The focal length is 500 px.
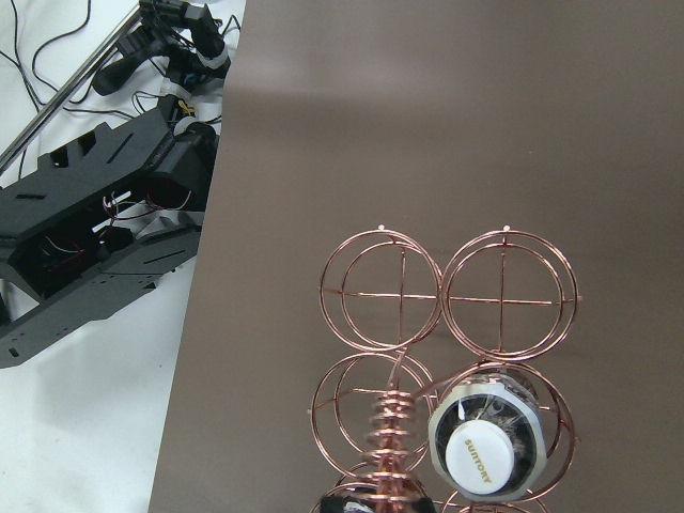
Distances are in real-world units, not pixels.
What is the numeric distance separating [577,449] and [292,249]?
0.348m

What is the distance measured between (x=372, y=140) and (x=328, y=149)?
1.97 inches

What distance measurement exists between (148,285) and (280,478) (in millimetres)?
327

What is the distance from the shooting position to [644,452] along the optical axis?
0.452 m

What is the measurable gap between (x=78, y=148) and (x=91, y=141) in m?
0.018

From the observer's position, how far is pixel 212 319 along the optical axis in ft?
1.898

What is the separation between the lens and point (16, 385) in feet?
2.545

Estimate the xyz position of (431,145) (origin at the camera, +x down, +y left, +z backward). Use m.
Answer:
(-0.119, -0.093, -0.520)

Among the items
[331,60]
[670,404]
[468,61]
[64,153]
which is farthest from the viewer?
[64,153]

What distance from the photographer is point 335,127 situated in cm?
55.0

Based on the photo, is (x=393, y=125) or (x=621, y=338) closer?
(x=621, y=338)

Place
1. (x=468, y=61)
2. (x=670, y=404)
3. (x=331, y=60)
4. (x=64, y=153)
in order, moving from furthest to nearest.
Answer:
(x=64, y=153) > (x=331, y=60) > (x=468, y=61) > (x=670, y=404)

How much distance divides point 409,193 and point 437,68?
0.134 m

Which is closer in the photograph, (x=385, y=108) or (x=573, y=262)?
(x=573, y=262)

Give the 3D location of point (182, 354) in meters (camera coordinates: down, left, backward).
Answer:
(0.112, 0.189, -0.586)

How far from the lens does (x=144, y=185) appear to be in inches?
24.31

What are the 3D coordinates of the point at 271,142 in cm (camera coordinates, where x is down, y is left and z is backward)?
(-13.4, 8.1, -56.9)

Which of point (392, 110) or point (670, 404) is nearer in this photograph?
point (670, 404)

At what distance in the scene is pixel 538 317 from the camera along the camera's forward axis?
48.3 centimetres

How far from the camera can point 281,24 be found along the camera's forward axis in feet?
1.881

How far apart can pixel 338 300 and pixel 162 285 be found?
0.307m

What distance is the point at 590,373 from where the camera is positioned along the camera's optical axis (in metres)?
0.468

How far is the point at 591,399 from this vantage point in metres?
0.467
